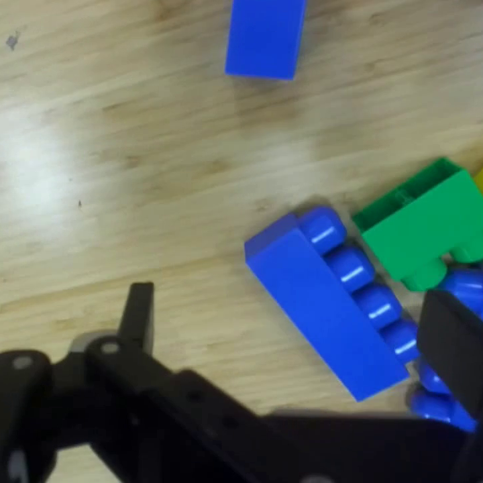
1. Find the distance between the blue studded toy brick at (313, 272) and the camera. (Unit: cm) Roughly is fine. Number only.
28
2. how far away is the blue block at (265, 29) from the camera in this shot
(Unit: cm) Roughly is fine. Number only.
22
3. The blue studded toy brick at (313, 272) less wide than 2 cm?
No.
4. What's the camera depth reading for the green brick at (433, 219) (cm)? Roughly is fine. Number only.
27
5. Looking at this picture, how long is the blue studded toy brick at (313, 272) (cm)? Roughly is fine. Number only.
13
